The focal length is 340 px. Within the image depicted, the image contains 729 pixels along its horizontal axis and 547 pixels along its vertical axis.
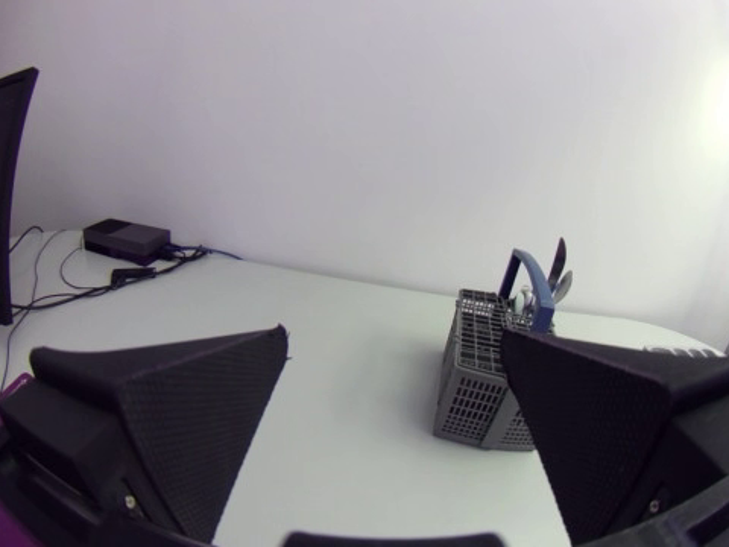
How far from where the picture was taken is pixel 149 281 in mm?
630

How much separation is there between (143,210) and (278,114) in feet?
1.537

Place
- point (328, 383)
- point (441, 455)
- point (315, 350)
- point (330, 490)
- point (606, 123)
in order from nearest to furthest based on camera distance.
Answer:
1. point (330, 490)
2. point (441, 455)
3. point (328, 383)
4. point (315, 350)
5. point (606, 123)

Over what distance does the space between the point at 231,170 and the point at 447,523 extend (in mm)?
775

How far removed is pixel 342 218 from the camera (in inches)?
29.75

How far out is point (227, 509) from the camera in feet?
0.852

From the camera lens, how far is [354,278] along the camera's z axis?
0.809 m

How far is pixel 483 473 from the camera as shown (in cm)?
34.0

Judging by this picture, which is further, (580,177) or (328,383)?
(580,177)

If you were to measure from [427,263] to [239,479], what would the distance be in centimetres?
60.5

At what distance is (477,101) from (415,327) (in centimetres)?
48.5

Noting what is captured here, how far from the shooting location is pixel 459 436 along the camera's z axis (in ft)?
1.248

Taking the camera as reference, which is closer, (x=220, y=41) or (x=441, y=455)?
(x=441, y=455)

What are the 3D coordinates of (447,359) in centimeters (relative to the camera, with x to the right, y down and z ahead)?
(11.8, 12.6, 47.8)

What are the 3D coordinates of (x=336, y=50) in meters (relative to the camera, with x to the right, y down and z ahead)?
(-0.068, -0.465, 0.615)

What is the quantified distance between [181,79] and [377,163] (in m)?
0.536

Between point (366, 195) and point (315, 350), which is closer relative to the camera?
point (315, 350)

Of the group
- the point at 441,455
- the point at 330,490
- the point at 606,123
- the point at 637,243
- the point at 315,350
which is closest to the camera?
the point at 330,490

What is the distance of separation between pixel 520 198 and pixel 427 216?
0.217 meters

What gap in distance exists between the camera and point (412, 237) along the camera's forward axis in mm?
758

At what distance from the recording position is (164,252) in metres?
0.731

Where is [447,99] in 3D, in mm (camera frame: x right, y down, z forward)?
(168, -361, 636)

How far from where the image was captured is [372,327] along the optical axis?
0.625m
